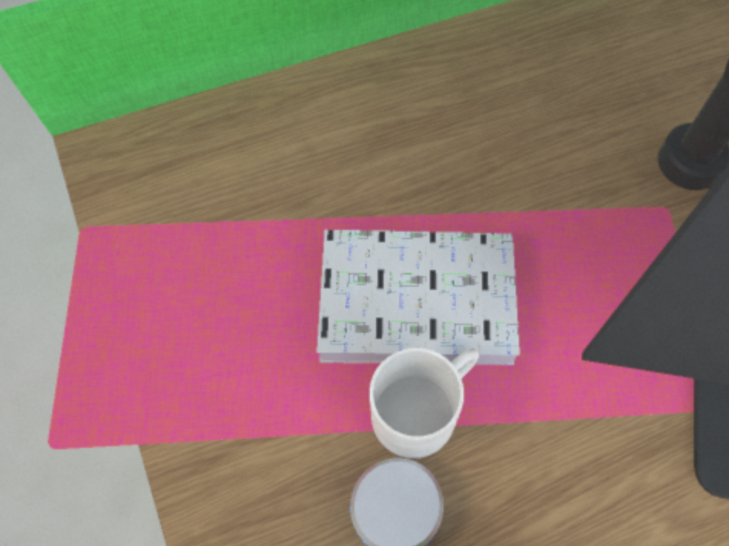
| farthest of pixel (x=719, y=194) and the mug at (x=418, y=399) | The mug at (x=418, y=399) |
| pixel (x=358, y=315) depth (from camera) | 71.9 cm |
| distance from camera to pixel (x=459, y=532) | 65.7 cm |
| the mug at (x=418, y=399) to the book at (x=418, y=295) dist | 10.6 cm |
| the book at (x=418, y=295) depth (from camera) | 72.6 cm |
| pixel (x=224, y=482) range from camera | 68.6 cm |
